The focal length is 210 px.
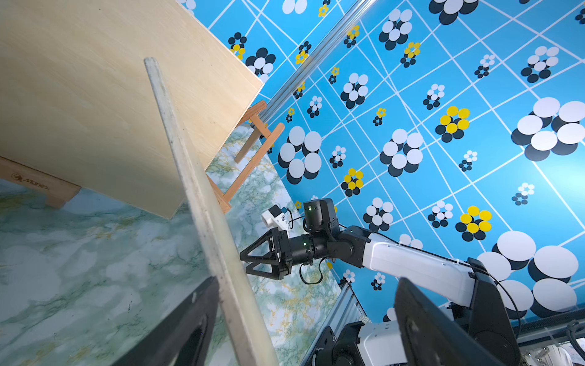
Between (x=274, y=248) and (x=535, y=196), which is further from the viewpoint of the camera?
(x=535, y=196)

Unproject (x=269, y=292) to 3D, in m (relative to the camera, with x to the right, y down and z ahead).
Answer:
(-0.055, 0.258, 0.543)

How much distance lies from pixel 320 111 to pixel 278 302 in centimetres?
63.8

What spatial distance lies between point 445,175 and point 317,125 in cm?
47.3

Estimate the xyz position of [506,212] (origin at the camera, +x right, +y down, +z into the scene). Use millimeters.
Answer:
(595, 77, 548)

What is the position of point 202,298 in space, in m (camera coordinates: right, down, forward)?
(-0.036, 0.043, 0.087)

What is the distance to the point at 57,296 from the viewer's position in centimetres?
30.3

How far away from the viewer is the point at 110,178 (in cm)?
35.9

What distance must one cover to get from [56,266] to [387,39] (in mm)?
949

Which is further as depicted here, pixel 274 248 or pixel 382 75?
pixel 382 75

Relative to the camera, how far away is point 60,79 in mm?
296

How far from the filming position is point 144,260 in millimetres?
392

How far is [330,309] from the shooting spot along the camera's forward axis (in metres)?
0.672

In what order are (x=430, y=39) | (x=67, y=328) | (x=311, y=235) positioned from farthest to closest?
(x=430, y=39), (x=311, y=235), (x=67, y=328)

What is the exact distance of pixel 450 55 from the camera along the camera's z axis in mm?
594

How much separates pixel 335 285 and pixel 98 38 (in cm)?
81.5

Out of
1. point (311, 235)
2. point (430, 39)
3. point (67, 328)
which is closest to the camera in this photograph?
point (67, 328)

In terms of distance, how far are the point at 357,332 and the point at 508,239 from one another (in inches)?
19.28

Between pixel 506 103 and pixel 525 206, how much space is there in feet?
0.887

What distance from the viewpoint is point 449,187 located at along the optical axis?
0.615 metres

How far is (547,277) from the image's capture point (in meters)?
0.513

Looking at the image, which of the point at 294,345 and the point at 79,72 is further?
the point at 294,345

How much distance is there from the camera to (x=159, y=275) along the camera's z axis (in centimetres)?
39.5
